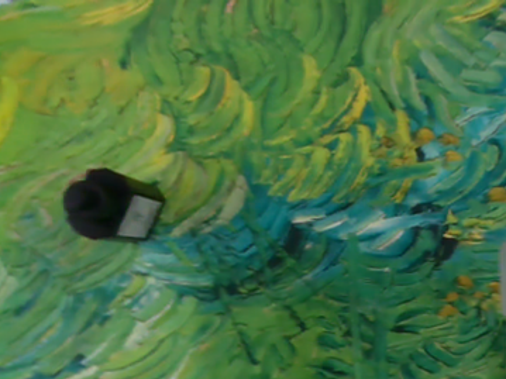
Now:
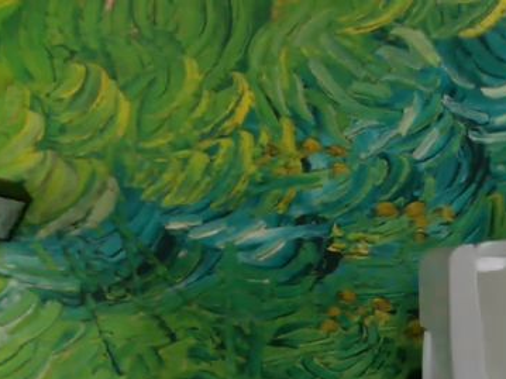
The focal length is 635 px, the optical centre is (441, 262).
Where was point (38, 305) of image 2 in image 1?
[176, 300]
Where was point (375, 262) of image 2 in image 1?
[489, 247]
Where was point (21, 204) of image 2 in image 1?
[159, 204]
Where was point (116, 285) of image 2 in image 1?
[248, 278]
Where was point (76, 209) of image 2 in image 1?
[208, 207]
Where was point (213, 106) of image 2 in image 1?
[332, 102]
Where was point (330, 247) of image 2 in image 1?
[446, 234]
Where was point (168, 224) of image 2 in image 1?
[294, 218]
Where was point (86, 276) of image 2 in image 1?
[219, 271]
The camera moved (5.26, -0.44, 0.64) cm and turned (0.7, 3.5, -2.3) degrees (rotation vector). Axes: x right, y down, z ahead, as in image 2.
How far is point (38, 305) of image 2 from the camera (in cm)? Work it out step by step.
Same point in image 1: (176, 300)
Lens distortion: small
Without the rotation = (176, 300) rotated by (-0.7, -3.5, 2.3) degrees = (127, 297)
Disparity in x = 127 - 38 = 89 px
Pixels from centre = 127 - 441 = -314 px
Depth = (focal length * move right - pixels from centre * move ahead) / disparity = (635 * 5.26 - (-314) * 0.64) / 89 = (3340.1 - (-200.96)) / 89 = 3541.06 / 89 = 39.8 cm
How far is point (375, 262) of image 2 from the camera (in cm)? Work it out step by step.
Same point in image 1: (489, 247)
Lens distortion: small
Without the rotation = (489, 247) rotated by (-0.7, -3.5, 2.3) degrees = (451, 256)
Disparity in x = 451 - 375 = 76 px
Pixels from centre = 451 - 441 = 10 px
Depth = (focal length * move right - pixels from centre * move ahead) / disparity = (635 * 5.26 - 10 * 0.64) / 76 = (3340.1 - 6.4) / 76 = 3333.7 / 76 = 43.9 cm
